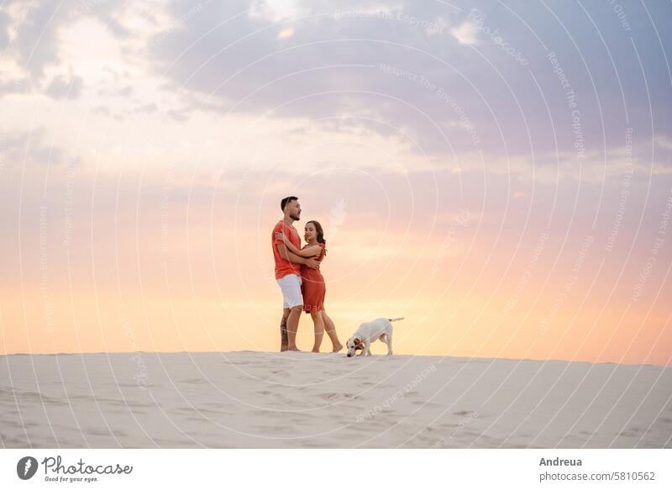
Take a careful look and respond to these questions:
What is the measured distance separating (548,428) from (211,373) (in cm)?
506

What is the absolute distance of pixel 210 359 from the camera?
1370 centimetres

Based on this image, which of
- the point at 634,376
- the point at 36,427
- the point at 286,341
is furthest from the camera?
the point at 286,341

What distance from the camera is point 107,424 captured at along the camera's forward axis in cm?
955

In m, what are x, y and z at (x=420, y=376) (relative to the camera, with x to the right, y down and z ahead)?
(1.25, 1.94, 12.04)

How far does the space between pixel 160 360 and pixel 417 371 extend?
438 cm

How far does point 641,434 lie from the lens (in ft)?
33.4

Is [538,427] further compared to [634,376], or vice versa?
[634,376]

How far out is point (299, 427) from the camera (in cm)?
978

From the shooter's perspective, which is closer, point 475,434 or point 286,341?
point 475,434

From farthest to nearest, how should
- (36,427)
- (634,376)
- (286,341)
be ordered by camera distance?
(286,341)
(634,376)
(36,427)

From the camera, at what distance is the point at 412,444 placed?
376 inches

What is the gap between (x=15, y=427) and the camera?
9352mm

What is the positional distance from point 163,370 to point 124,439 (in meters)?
3.58

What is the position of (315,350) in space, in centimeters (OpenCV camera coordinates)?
(-40, 202, 1572)

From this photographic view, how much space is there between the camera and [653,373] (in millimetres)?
13117

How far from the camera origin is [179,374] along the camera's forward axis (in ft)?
40.5

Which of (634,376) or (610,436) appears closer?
(610,436)

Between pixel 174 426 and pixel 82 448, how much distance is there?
3.67 ft

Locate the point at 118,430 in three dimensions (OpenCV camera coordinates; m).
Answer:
(-2.51, 2.13, 9.38)

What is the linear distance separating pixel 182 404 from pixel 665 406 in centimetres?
656

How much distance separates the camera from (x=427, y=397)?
11086mm

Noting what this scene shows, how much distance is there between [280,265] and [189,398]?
18.6 ft
